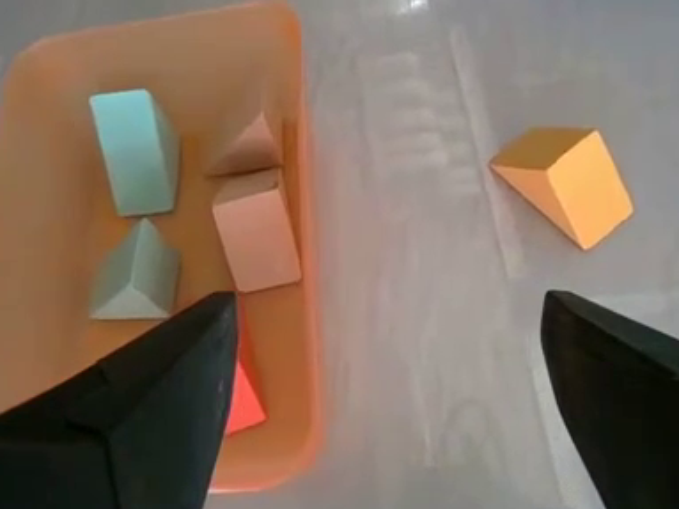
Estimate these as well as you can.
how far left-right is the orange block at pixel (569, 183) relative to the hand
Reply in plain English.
Measured sideways from the fingers, the position of the orange block at pixel (569, 183) is 3.4 in right.
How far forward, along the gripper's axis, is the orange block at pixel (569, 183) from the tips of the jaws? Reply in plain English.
Projected onto the approach axis, the distance from the fingertips to the orange block at pixel (569, 183) comes to 5.0 in.
